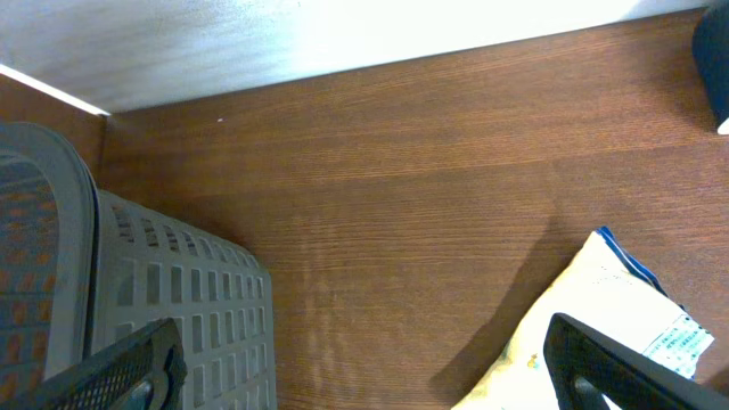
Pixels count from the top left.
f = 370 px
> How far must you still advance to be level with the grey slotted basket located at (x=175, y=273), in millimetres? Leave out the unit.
167
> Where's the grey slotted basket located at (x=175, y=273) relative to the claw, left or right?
left
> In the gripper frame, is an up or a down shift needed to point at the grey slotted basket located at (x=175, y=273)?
down
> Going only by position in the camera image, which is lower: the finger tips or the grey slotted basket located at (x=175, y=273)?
the finger tips
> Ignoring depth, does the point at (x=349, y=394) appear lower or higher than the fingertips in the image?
lower
